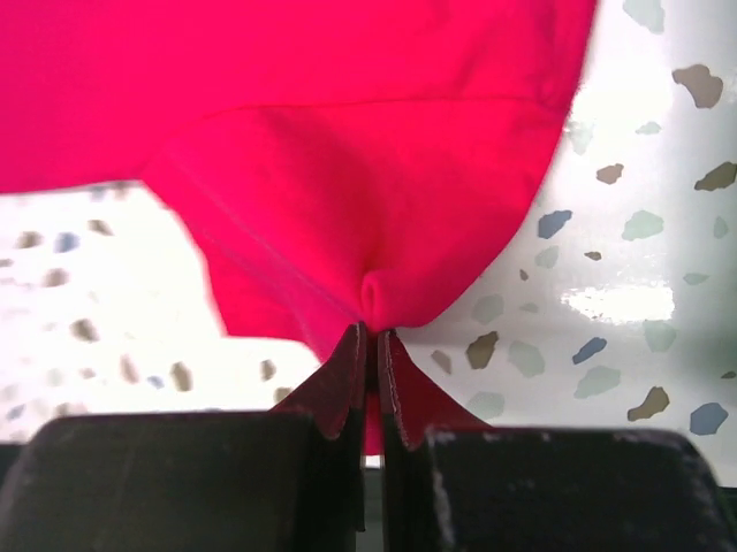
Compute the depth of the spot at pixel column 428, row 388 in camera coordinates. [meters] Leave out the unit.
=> 0.093
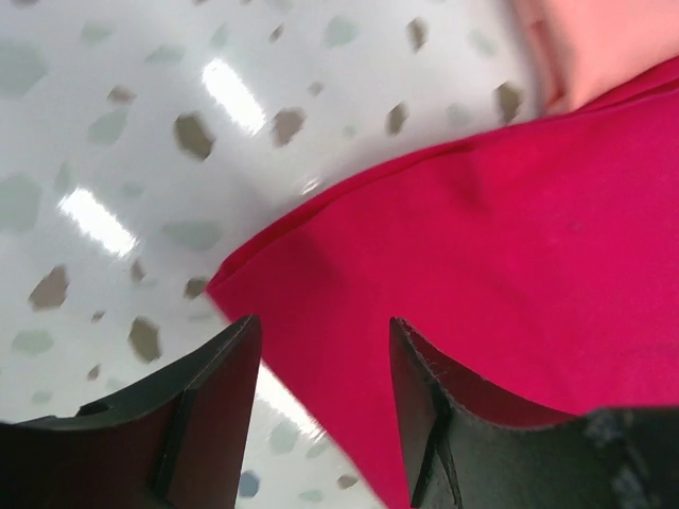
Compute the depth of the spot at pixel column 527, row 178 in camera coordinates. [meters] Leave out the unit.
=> 0.208
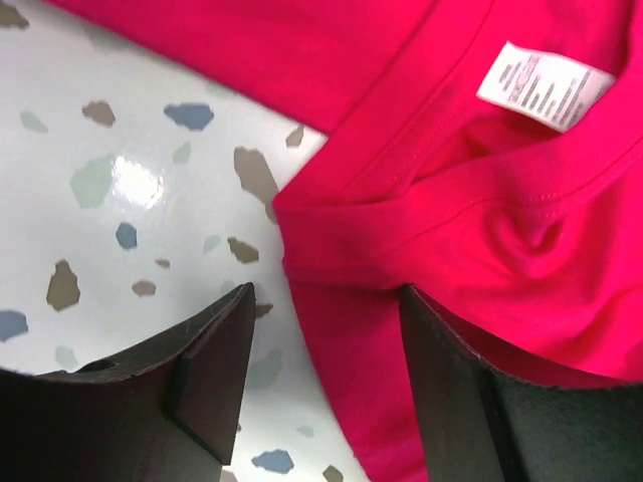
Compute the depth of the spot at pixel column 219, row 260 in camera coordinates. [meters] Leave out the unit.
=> 0.149
